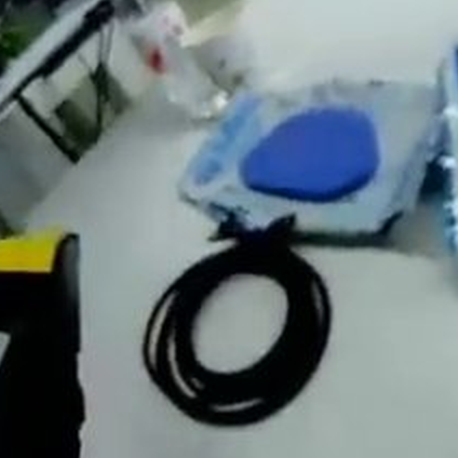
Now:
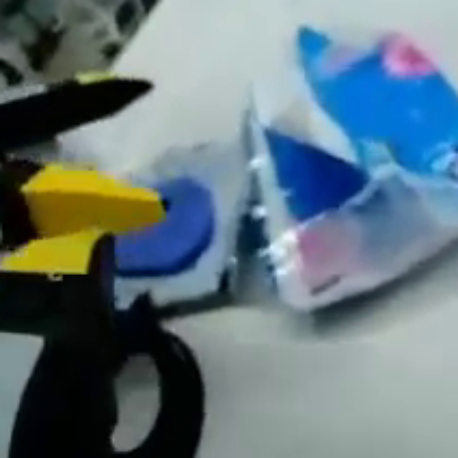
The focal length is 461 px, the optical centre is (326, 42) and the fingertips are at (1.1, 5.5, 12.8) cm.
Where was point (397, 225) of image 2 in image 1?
out of view
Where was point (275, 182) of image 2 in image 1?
out of view
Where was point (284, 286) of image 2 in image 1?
out of view
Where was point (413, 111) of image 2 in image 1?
out of view
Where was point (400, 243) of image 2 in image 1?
out of view
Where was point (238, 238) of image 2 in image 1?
[420, 184]
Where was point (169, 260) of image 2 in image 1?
[324, 189]
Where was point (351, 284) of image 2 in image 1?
out of view
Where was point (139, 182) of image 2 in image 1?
[294, 104]
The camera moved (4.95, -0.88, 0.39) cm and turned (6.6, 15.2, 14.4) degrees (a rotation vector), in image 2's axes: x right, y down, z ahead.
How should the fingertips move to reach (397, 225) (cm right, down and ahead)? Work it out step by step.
Match in image 1: out of view, so can't triangulate
Depth by eye ≈ 14.7 cm
Right of the camera ≈ 2.4 cm
Down from the camera ≈ 6.3 cm
Offset = (right, down, depth) − fingertips = (2.4, 6.3, 14.7) − (1.1, 5.5, 12.8) = (1.3, 0.8, 1.9) cm
Between the fingers? no
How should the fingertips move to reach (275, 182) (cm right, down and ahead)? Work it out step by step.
Match in image 1: out of view, so can't triangulate
Depth by eye ≈ 21.1 cm
Right of the camera ≈ -2.5 cm
Down from the camera ≈ 6.7 cm
Offset = (right, down, depth) − fingertips = (-2.5, 6.7, 21.1) − (1.1, 5.5, 12.8) = (-3.6, 1.2, 8.3) cm
Between the fingers? no
